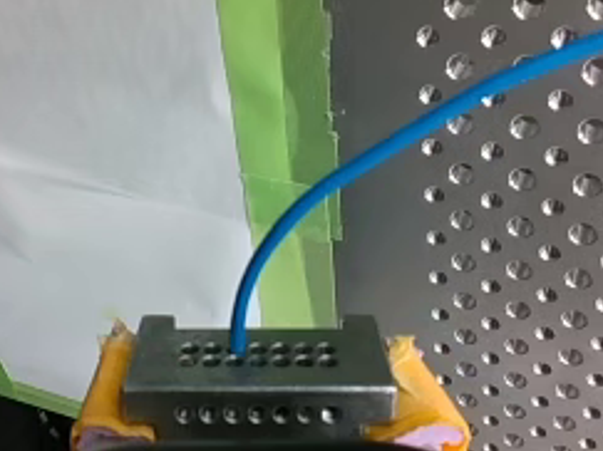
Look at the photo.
Seen from the camera, the perforated table seen at [584, 249] lies at a depth of 26.7 centimetres.
Measured point to point, the perforated table seen at [584, 249] and the white sheet seen at [23, 127] are 26.8 centimetres apart.
Looking through the camera, the white sheet seen at [23, 127] is about 37.5 centimetres away.
Of the two, pixel [373, 380] and pixel [227, 201], the farther is pixel [227, 201].
The camera sees pixel [227, 58] at a depth of 27.9 centimetres.
The distance from the camera to pixel [26, 340] comes out to 50.0 centimetres.
The distance between the lens and pixel [194, 90] is 29.7 centimetres.
